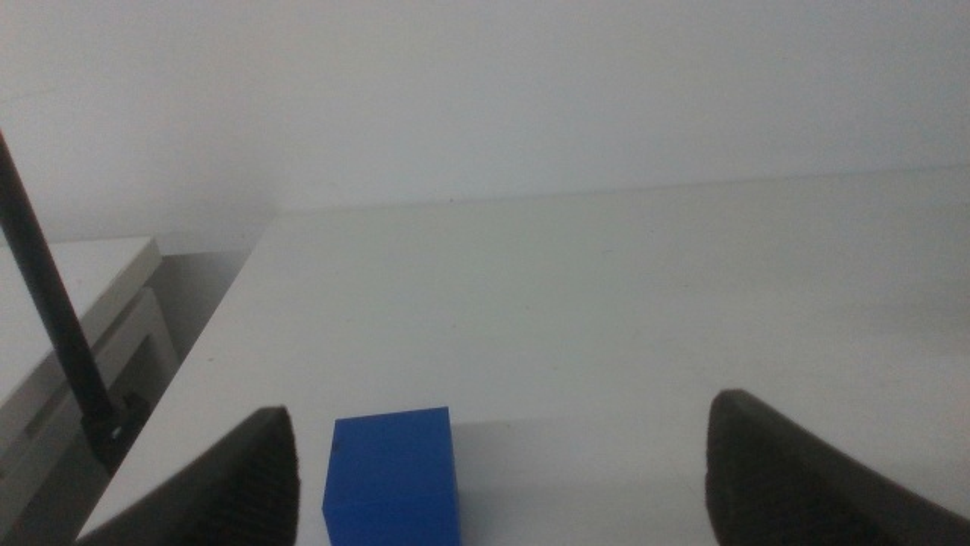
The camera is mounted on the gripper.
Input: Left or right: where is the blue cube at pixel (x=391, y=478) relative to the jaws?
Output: left
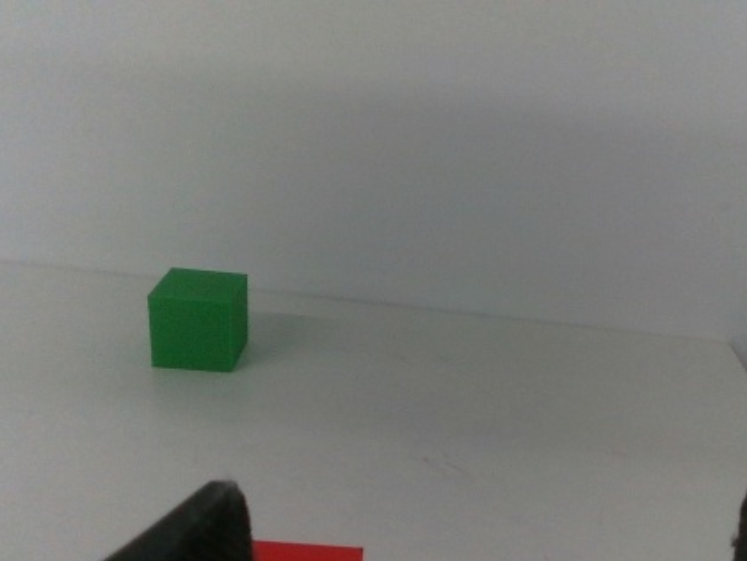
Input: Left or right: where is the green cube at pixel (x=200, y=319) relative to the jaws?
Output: left
